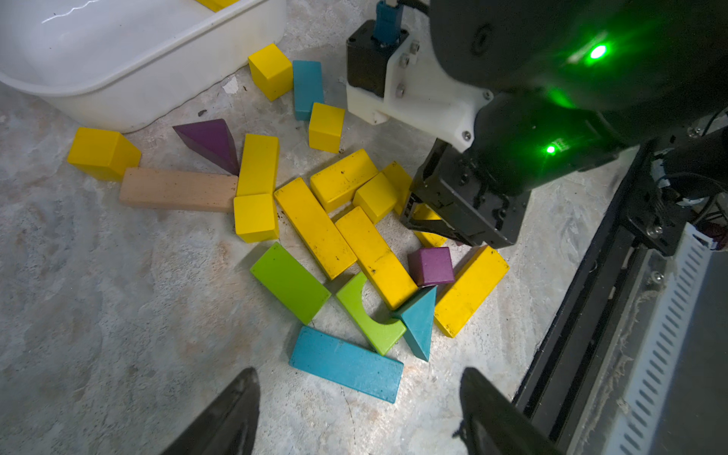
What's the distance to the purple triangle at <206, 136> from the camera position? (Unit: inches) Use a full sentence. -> The purple triangle at <206, 136> has a depth from the camera of 8.5 in.
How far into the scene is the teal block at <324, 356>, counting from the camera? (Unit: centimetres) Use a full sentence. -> The teal block at <324, 356> lies at roughly 20.3 cm from the camera.
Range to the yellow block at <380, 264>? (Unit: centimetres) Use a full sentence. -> The z-distance from the camera to the yellow block at <380, 264> is 22.7 cm.
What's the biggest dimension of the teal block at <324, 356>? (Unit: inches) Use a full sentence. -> In real life, the teal block at <324, 356> is about 3.5 in long.
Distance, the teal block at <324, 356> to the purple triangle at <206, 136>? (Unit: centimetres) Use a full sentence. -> The purple triangle at <206, 136> lies at a distance from the teal block at <324, 356> of about 19.8 cm.
